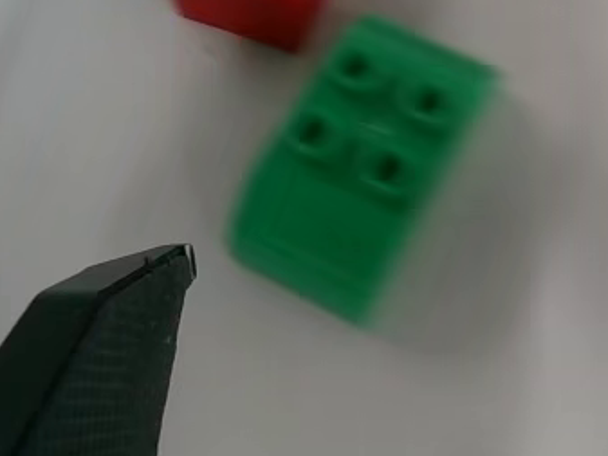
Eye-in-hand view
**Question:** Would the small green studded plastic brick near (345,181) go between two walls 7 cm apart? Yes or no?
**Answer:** Yes.

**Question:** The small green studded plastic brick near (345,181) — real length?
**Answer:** About 5.8 cm, I think.

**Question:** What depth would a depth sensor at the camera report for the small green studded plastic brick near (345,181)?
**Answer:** About 13.9 cm from the camera.

